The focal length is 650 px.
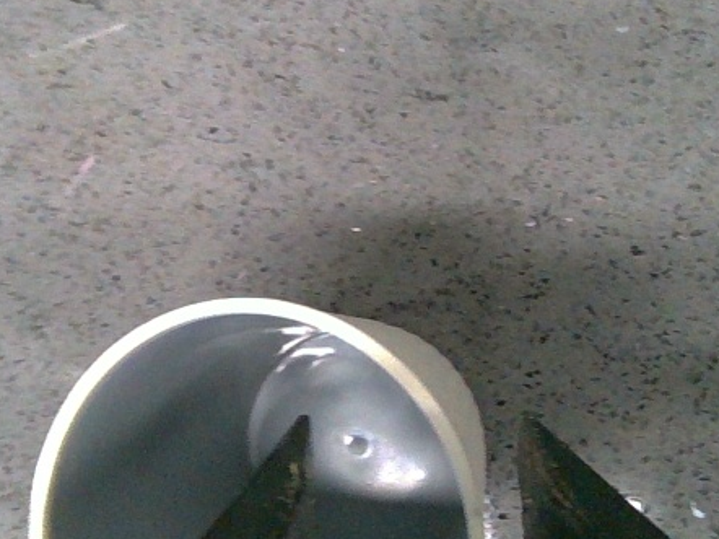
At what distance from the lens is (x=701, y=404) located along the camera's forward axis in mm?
179

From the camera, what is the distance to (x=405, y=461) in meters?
0.186

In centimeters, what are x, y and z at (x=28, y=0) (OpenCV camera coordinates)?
(-12.4, -10.1, 24.1)

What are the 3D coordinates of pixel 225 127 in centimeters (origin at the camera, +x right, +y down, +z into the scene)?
(-4.5, -4.8, 21.9)

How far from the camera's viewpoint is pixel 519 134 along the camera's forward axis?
0.648 feet

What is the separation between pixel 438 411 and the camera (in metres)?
0.103

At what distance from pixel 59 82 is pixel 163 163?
54mm

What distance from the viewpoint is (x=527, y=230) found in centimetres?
19.4

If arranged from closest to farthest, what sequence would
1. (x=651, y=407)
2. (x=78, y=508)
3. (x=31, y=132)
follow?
1. (x=78, y=508)
2. (x=651, y=407)
3. (x=31, y=132)

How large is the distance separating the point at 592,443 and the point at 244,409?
0.100 meters

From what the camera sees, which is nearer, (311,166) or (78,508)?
(78,508)

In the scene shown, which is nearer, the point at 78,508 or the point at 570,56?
the point at 78,508

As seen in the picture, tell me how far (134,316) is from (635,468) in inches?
6.44

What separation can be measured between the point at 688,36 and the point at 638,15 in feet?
0.051

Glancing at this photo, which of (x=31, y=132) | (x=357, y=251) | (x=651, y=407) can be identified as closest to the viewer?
(x=651, y=407)

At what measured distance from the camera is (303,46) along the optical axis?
21.5 centimetres

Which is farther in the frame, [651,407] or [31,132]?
[31,132]

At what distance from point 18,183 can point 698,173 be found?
0.227 meters

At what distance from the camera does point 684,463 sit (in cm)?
17.9

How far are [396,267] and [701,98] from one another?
10.1 centimetres

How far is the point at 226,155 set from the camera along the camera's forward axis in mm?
217

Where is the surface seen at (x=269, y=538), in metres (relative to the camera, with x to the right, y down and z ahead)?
(-0.010, 0.030, 0.071)

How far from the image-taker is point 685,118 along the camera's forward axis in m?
0.188
